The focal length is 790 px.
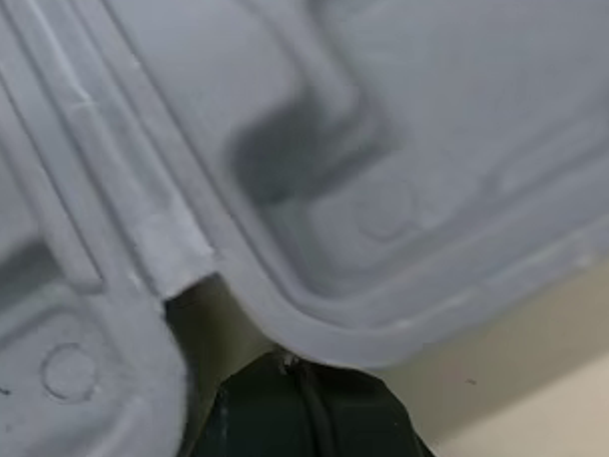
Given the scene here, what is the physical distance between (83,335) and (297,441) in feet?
0.134

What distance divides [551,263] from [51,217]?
5.3cm

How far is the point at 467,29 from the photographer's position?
0.342 ft

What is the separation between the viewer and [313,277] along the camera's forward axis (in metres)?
0.090

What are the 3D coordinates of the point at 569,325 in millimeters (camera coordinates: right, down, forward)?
(33, 12, 101)

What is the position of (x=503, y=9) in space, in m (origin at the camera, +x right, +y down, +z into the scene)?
(0.025, -0.027, 0.104)

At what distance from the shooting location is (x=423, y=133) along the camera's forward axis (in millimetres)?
101

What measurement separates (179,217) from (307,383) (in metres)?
0.023

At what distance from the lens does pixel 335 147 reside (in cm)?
10.0

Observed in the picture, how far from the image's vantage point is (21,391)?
0.102 meters

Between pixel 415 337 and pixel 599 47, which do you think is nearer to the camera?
pixel 415 337

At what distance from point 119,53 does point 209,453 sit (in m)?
0.048

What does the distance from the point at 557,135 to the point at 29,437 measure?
78mm

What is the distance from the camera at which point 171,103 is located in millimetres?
91

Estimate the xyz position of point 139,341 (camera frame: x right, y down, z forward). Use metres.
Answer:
(-0.018, 0.012, 0.081)

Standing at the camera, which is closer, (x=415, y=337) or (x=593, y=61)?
(x=415, y=337)

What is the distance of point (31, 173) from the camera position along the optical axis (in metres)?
0.089

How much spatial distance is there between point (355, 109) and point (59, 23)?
3.8 centimetres

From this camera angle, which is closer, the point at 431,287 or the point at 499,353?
the point at 431,287

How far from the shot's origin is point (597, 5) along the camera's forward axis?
10.3 cm

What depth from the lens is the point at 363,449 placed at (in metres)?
0.073
